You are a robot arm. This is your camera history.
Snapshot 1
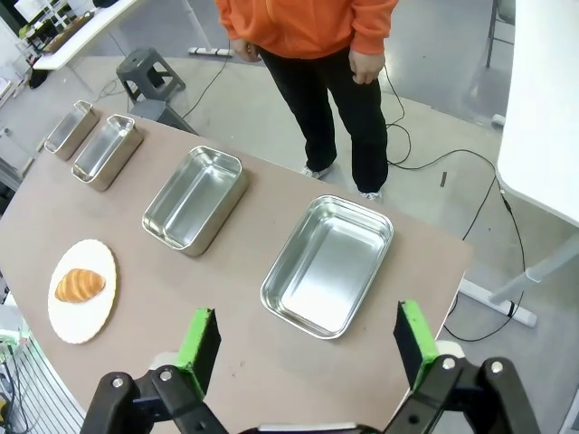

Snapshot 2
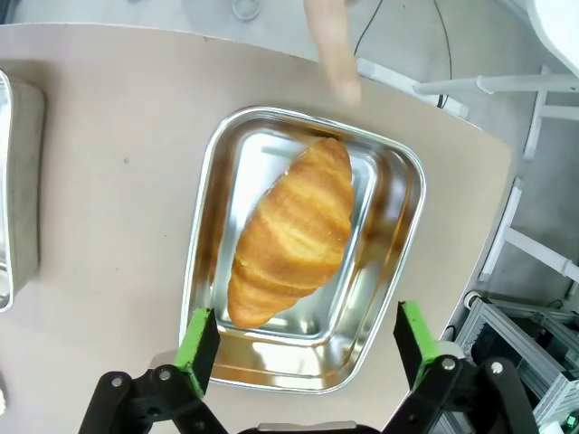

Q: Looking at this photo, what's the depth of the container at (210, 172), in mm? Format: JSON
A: {"estimate_mm": 169}
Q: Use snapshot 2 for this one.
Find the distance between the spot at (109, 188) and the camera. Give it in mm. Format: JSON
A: {"estimate_mm": 214}
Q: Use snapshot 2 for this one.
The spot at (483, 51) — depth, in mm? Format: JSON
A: {"estimate_mm": 1022}
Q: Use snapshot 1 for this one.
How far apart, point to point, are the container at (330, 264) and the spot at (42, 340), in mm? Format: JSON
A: {"estimate_mm": 647}
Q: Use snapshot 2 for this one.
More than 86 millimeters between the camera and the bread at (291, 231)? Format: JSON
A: {"estimate": true}
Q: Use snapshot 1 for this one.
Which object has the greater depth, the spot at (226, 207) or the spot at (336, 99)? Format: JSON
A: {"estimate": "spot at (336, 99)"}
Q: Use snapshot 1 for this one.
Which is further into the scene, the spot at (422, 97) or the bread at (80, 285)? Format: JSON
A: {"estimate": "spot at (422, 97)"}
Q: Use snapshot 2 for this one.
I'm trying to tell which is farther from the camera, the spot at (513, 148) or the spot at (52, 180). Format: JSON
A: {"estimate": "spot at (513, 148)"}
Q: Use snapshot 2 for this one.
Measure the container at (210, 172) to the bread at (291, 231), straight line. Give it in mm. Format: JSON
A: {"estimate_mm": 57}
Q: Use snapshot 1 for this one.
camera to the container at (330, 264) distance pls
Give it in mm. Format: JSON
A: {"estimate_mm": 476}
